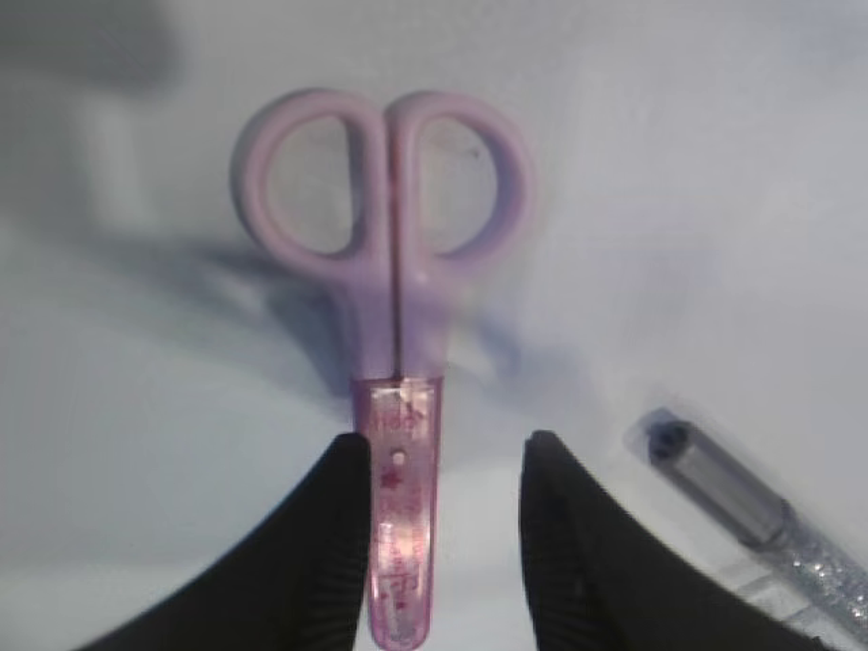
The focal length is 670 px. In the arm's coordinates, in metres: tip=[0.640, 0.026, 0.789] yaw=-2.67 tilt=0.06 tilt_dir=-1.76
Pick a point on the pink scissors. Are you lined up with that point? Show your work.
Pink scissors: pixel (393, 339)
Going straight down, the gripper lands at: (443, 430)
Error right in the picture ≈ -0.011 m
Error up in the picture ≈ 0.019 m
Picture right, in the arm's axes = (cos(yaw), sin(yaw)) = (cos(-2.67), sin(-2.67)) = (-0.891, -0.454)
Picture up, in the arm's axes = (-sin(yaw), cos(yaw)) = (0.454, -0.891)
Move = error right × picture right + error up × picture up = -0.011 × (-0.891, -0.454) + 0.019 × (0.454, -0.891) = (0.018, -0.012) m
Goal = tip + move = (0.640, 0.026) + (0.018, -0.012) = (0.658, 0.014) m
Length of the move = √(0.018² + (-0.012)²) = 0.022 m
Lined up (within 0.02 m)? 0.022 ≥ 0.02, so no
